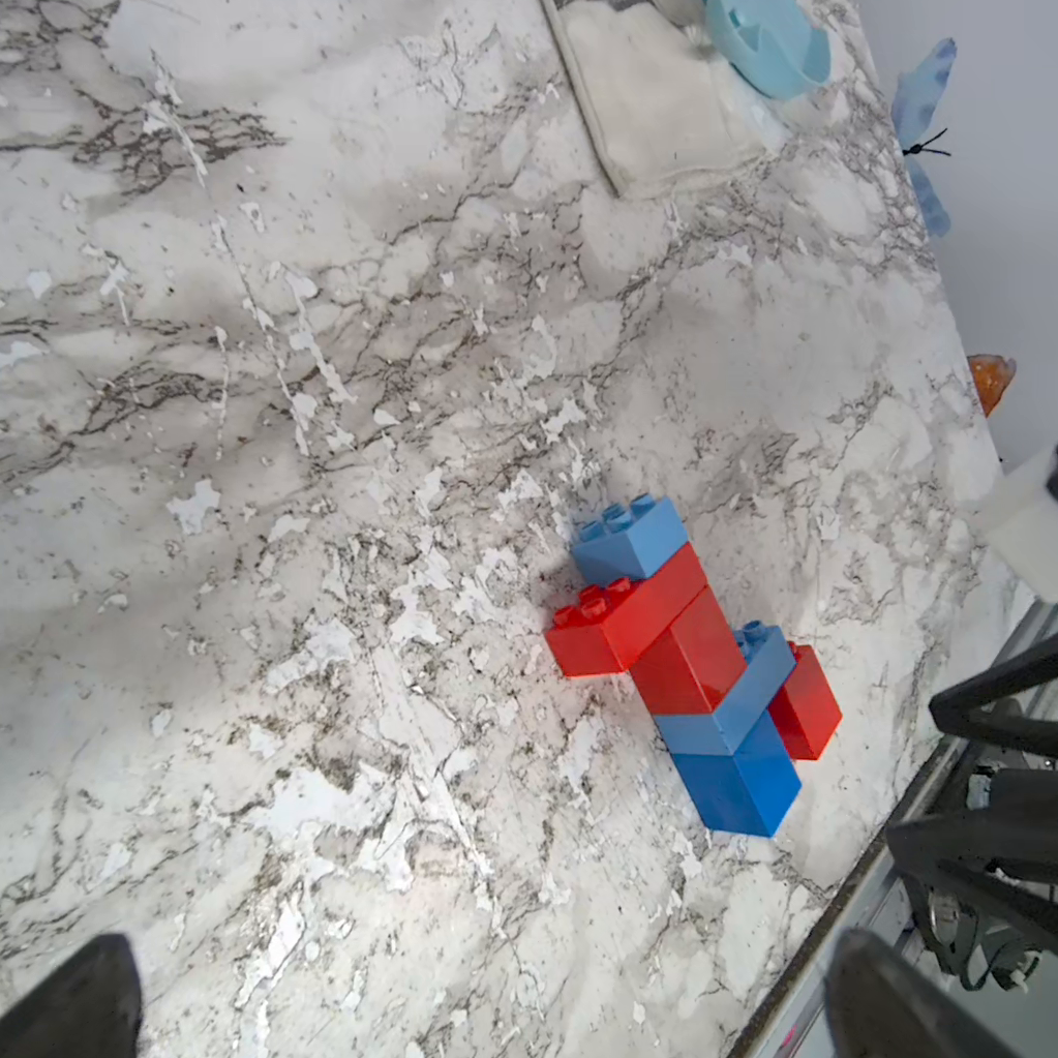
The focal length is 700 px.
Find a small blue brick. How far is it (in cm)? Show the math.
Pixel: (630, 542)
Endpoints: (577, 565), (680, 518)
Size in the image = sqrt((680 - 577)**2 + (565 - 518)**2) = 113 px
Real size ~ 4.3 cm
Depth = focal length * real size / size in the image = 700 * 4.3 / 113 = 26.6 cm
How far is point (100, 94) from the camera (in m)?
0.207
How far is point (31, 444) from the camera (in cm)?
18.4
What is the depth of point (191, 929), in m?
0.189
